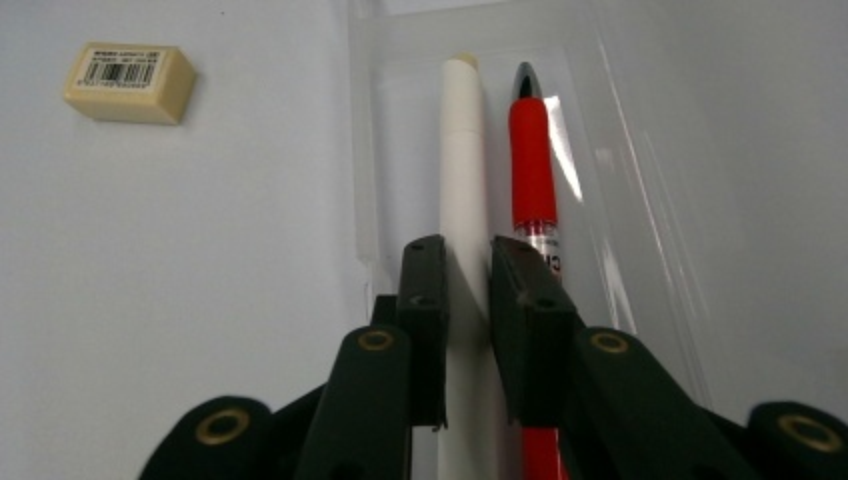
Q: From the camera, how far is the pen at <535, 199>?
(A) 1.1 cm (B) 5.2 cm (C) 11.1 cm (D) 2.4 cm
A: C
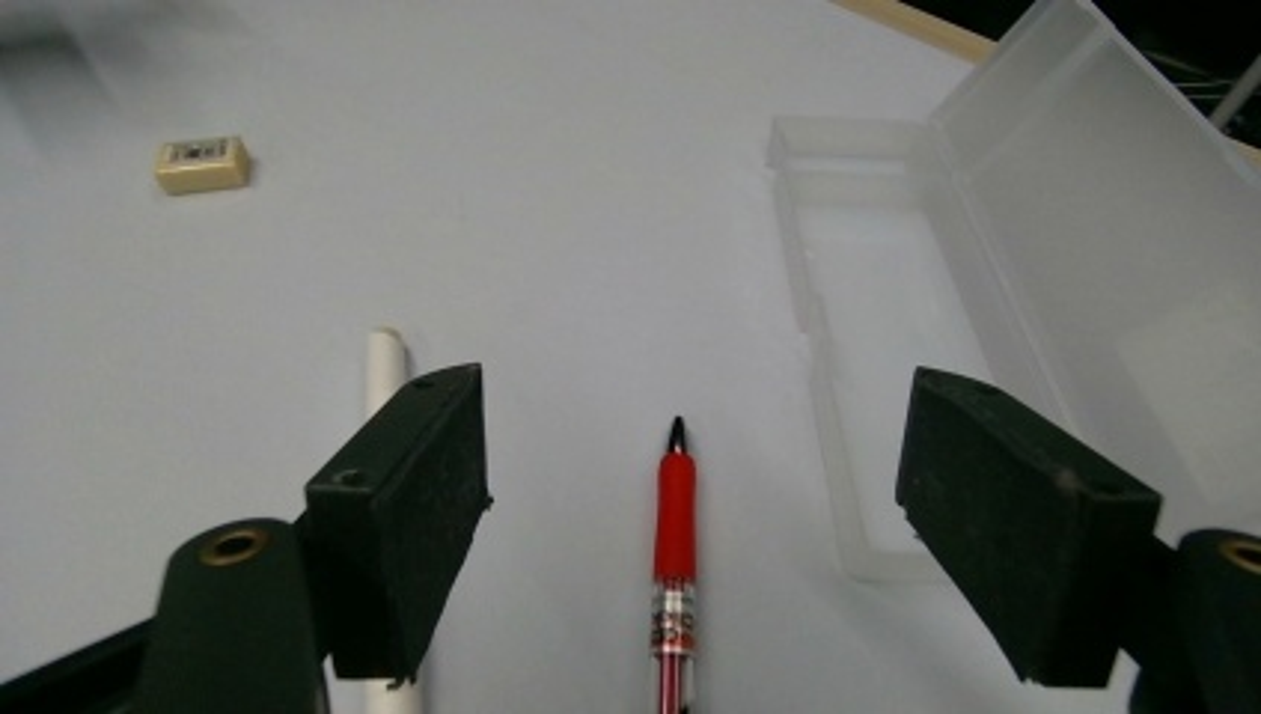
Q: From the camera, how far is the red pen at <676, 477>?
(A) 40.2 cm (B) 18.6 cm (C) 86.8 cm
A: B
